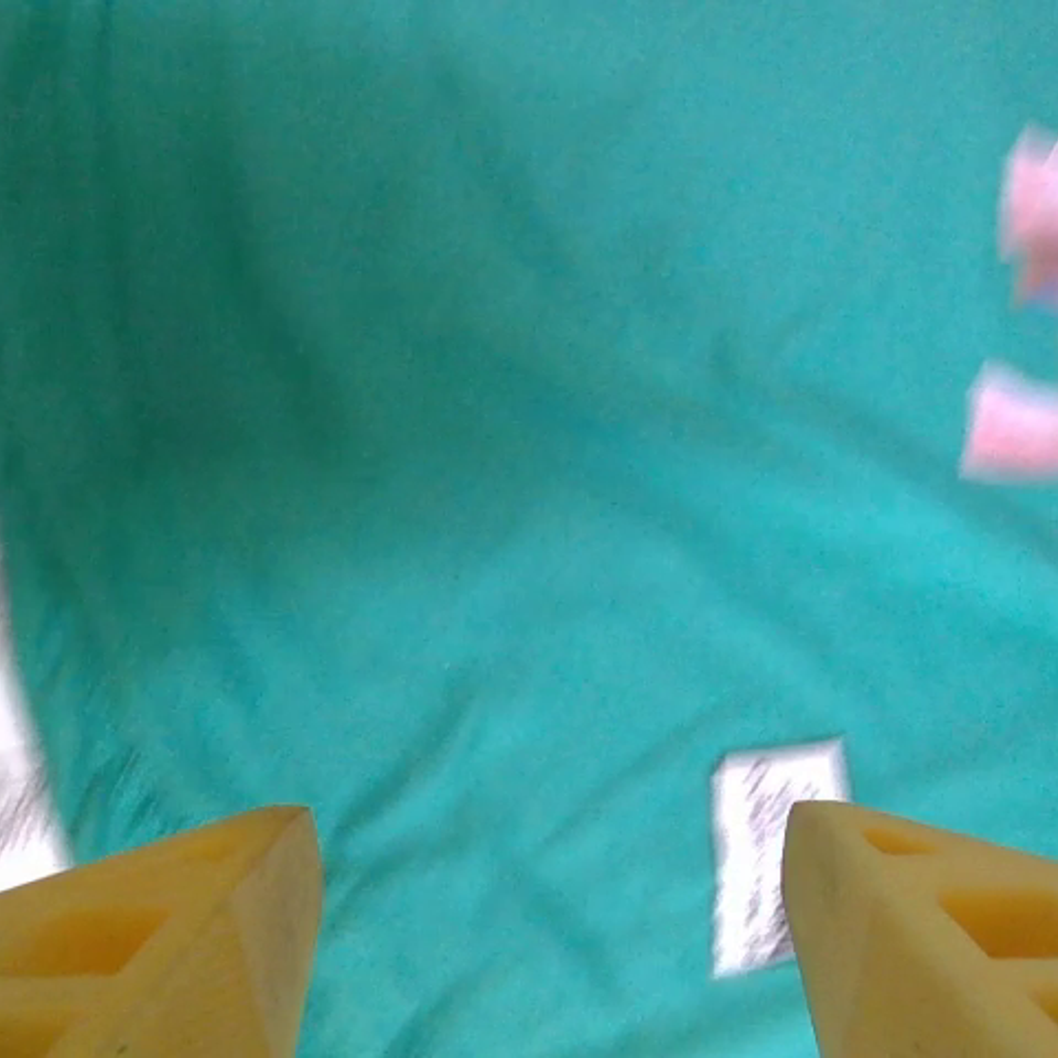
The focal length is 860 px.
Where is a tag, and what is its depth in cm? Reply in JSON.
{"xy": [757, 787], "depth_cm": 19.2}
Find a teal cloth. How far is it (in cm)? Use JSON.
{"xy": [472, 373], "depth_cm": 16.4}
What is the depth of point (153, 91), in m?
0.142
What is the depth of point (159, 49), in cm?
14.2
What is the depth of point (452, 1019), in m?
0.167
